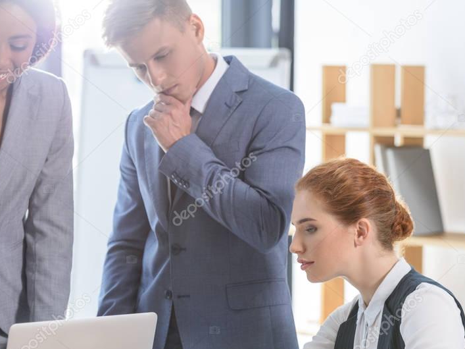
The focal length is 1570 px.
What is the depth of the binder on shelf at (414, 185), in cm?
429.6
